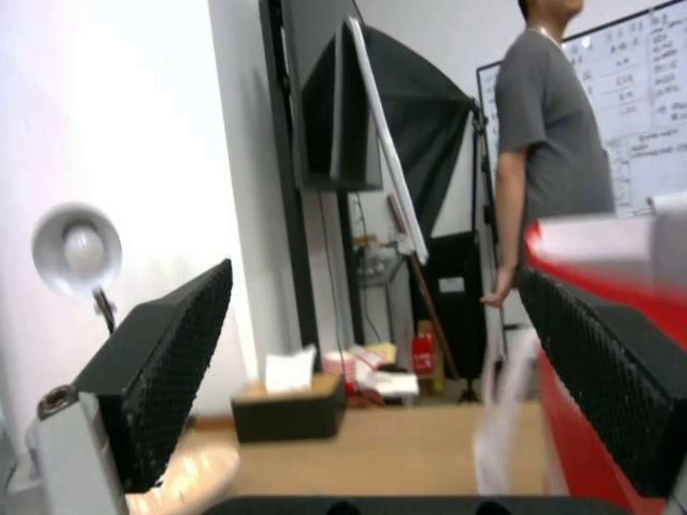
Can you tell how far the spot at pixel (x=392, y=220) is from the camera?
256.9 centimeters.

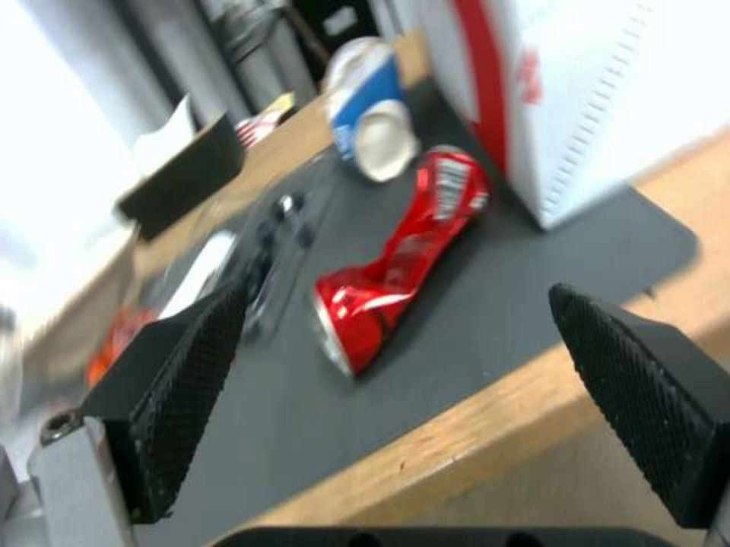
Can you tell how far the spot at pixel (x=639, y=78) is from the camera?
19.1 centimeters.

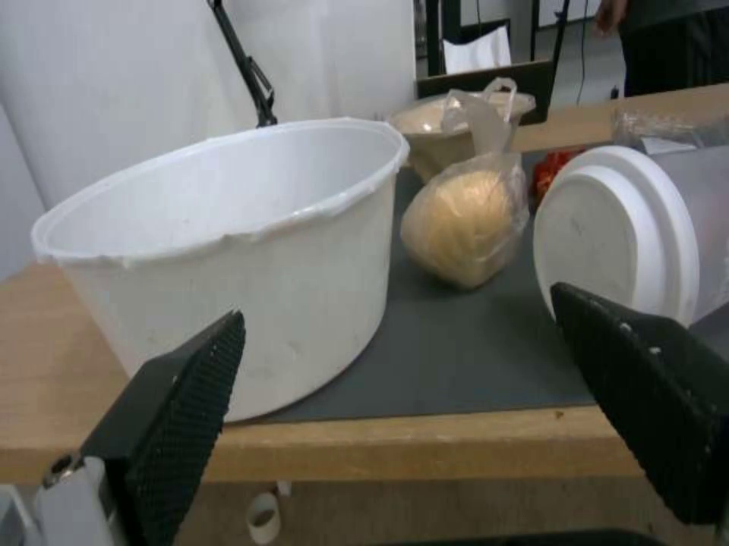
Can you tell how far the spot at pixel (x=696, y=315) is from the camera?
16.3 centimeters.

